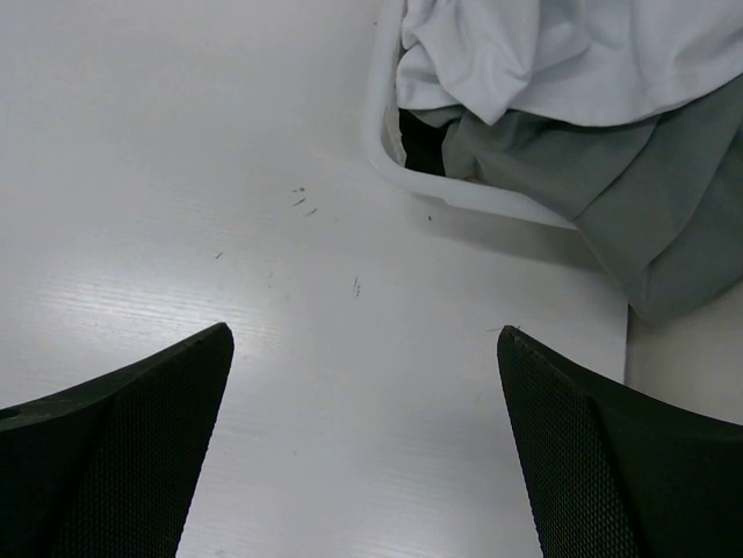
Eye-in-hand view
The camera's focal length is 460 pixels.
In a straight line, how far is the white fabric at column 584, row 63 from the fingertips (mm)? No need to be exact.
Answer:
253
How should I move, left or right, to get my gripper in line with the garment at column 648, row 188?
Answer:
right
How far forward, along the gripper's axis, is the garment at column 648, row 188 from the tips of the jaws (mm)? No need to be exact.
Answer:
134
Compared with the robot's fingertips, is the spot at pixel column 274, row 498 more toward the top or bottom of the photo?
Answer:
bottom
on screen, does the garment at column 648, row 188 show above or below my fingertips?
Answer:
above
